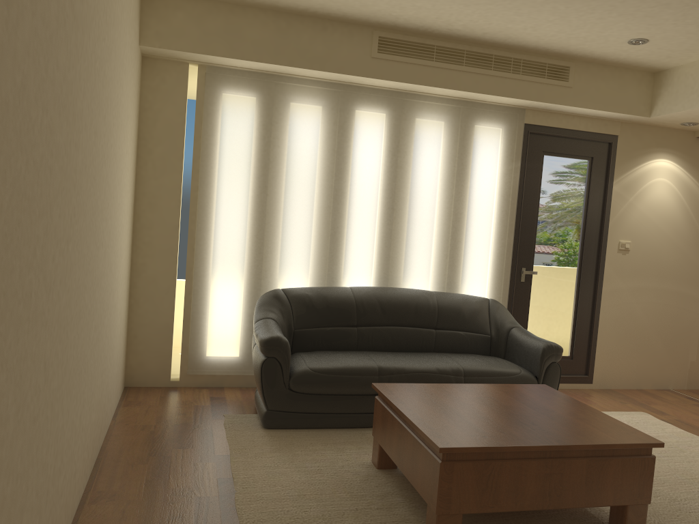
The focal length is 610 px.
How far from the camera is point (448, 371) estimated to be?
14.4 feet

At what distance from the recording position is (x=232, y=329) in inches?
196

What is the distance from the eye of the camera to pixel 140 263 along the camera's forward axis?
4.79 m

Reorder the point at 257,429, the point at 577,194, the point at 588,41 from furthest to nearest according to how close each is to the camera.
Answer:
1. the point at 577,194
2. the point at 588,41
3. the point at 257,429

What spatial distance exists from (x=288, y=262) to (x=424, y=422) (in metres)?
2.39

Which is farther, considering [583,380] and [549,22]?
[583,380]

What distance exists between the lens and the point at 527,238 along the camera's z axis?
5652 millimetres

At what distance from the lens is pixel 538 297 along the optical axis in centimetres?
577

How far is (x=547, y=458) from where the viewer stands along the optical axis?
2.84 meters

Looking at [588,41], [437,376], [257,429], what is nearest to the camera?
[257,429]

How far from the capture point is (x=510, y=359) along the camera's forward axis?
4.97 m

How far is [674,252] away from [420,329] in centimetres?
295

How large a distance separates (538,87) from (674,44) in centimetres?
104

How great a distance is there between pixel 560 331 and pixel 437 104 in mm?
2477

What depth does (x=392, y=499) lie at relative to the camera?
3197 millimetres

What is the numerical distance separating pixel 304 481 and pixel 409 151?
300 cm

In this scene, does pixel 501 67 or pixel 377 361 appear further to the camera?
pixel 501 67

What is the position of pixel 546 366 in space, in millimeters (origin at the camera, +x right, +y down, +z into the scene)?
(1492, 794, 4586)

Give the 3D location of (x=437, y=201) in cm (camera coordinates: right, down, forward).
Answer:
(78, -53, 535)

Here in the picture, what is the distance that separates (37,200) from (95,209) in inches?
43.7

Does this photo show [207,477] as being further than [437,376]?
No

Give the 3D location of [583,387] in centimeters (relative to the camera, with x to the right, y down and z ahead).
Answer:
(229, 122, 591)

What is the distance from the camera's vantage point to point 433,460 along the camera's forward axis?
2.77m
